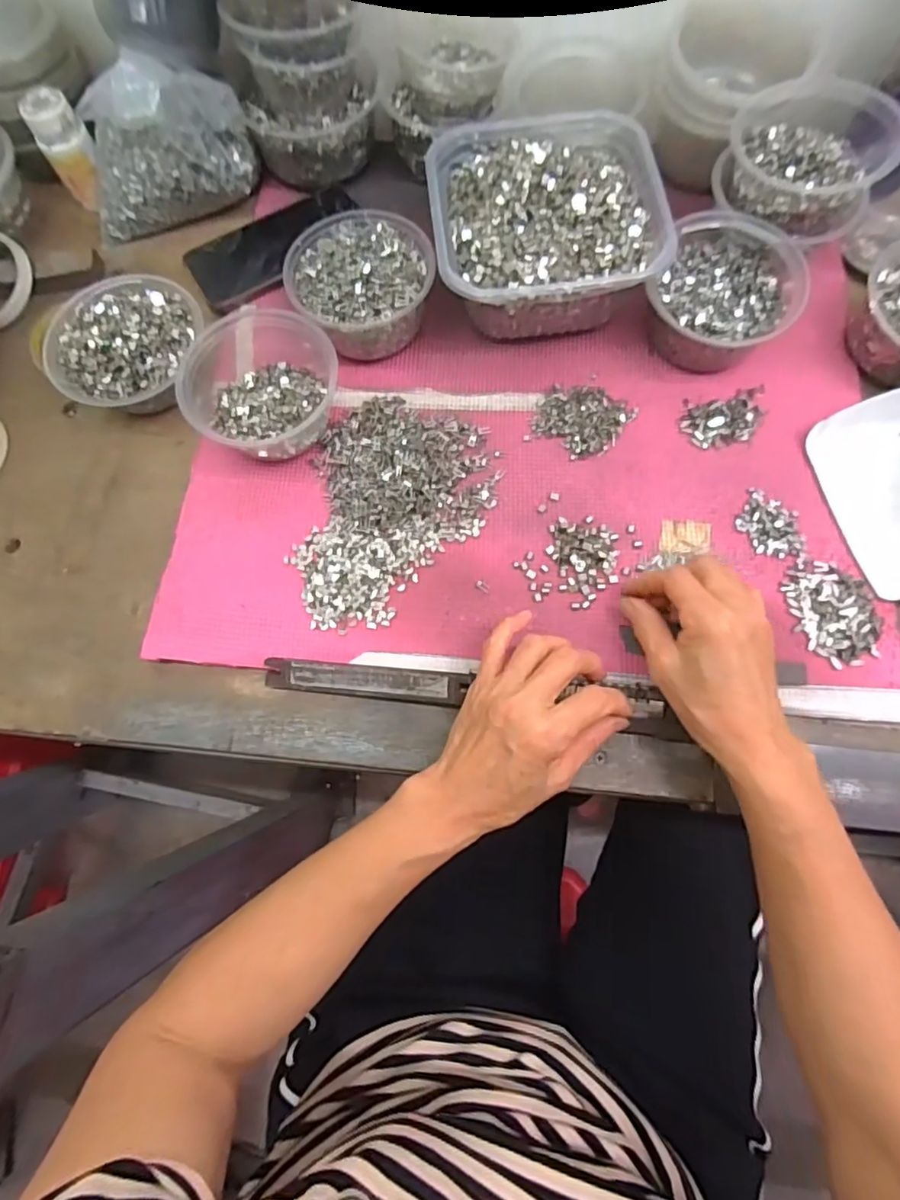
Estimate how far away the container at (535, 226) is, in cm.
47.5
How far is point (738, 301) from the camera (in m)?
0.42
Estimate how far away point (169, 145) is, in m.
0.47
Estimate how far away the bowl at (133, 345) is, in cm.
47.2
